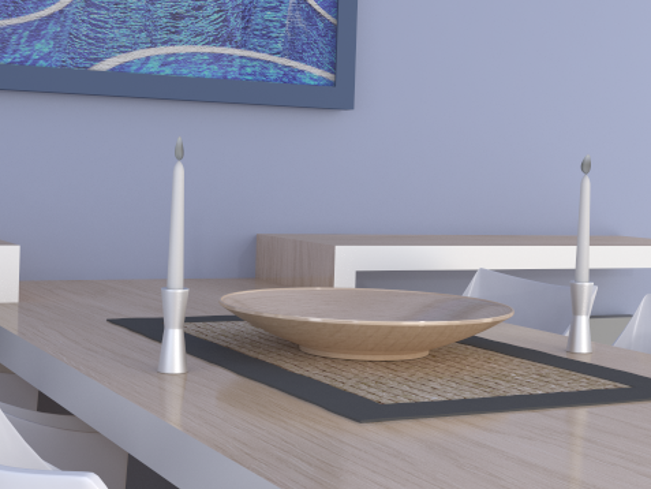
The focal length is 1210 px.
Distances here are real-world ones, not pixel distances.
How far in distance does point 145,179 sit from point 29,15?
52 cm

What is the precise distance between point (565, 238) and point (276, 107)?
0.99 m

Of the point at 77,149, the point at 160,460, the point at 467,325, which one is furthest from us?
the point at 77,149

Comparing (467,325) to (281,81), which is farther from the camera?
(281,81)

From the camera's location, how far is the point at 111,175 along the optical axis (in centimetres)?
314

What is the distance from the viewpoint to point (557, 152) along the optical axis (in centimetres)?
381

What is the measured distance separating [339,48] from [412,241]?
22.7 inches

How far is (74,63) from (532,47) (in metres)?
1.48

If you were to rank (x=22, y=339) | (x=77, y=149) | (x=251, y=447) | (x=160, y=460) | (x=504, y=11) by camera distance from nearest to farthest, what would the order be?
1. (x=251, y=447)
2. (x=160, y=460)
3. (x=22, y=339)
4. (x=77, y=149)
5. (x=504, y=11)

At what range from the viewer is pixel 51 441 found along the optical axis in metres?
1.92

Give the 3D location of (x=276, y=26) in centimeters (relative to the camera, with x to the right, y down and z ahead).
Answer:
(-13, -59, 325)

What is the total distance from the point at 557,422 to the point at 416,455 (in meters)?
0.28

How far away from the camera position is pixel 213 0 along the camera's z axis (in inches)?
124

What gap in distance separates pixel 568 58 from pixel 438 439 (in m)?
2.61

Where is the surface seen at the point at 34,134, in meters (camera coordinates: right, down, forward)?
(-0.73, -0.28, 3.04)

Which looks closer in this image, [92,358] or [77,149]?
[92,358]

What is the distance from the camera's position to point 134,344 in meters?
2.04

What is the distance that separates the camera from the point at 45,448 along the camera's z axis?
1915 millimetres

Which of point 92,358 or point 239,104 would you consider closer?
point 92,358

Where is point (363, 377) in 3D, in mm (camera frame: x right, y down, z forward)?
(56, 195, 1793)

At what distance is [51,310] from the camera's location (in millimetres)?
2463

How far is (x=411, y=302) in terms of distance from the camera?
2238mm

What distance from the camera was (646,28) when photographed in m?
3.94
